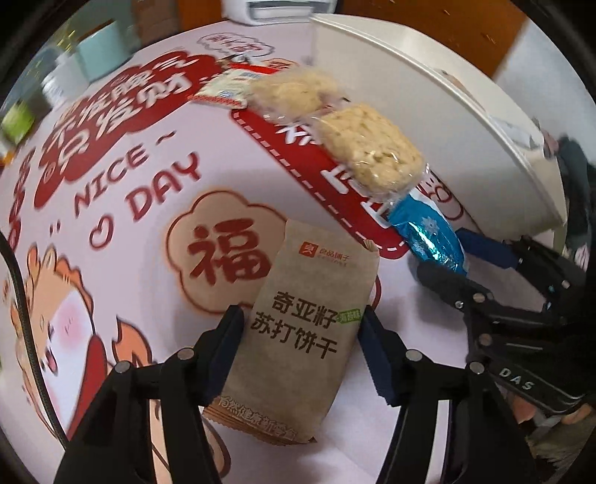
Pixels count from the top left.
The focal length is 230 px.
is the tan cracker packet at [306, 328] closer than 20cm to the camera Yep
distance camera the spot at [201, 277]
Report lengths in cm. 13.3cm
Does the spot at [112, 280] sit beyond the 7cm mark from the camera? Yep
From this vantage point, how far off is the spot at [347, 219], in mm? 156mm
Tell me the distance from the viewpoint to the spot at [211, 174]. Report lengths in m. 0.159m
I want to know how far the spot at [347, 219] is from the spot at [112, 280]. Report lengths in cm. 17.5cm
